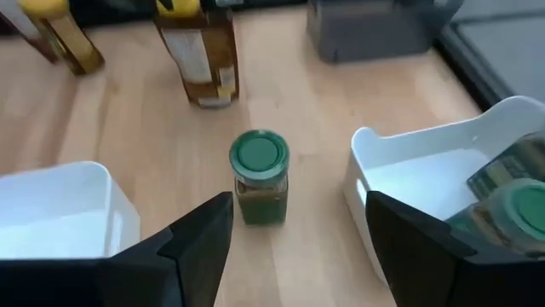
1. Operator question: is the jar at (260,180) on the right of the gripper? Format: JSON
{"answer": false}
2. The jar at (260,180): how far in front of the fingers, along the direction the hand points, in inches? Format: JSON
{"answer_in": 3.2}
